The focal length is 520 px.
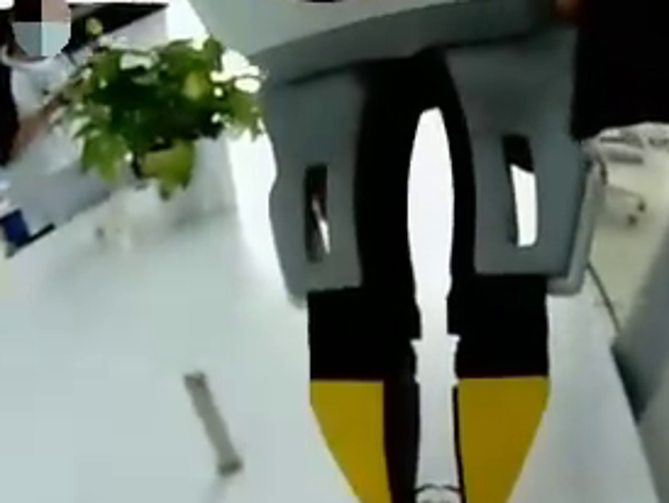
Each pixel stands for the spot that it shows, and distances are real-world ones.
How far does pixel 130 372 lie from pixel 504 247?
35.1cm

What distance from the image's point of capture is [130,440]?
0.964ft

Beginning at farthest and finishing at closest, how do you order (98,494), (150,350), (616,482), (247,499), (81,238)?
(81,238), (150,350), (98,494), (247,499), (616,482)

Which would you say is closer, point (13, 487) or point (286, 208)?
point (286, 208)

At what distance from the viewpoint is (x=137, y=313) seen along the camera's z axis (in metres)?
0.506

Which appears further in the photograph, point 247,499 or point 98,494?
point 98,494

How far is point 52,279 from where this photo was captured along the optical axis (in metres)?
0.770

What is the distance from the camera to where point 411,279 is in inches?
5.43

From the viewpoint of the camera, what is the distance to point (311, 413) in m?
0.281

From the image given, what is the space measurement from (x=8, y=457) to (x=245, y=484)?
214 millimetres

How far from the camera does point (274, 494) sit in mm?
225

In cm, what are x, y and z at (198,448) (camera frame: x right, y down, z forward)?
(-8.0, 10.6, 27.1)

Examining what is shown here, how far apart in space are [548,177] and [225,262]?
1.682ft

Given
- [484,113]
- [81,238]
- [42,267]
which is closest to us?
[484,113]

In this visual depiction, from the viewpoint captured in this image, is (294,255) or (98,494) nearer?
(294,255)

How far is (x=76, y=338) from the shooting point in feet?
1.607

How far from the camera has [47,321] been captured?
1.892 ft

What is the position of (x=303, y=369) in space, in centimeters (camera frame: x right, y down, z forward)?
(-2.0, 7.5, 32.7)

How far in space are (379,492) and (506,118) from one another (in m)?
0.095

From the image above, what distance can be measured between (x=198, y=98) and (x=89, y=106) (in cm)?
18.9

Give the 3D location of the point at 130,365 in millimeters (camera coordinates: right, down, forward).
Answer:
(-168, 82, 395)

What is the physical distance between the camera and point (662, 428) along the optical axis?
0.733ft
